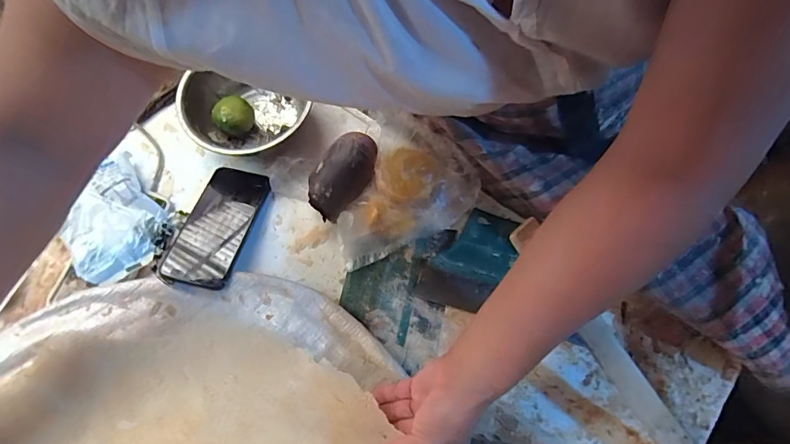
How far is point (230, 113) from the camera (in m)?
0.549
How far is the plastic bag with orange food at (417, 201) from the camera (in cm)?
52.6
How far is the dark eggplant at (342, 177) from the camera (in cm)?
54.6
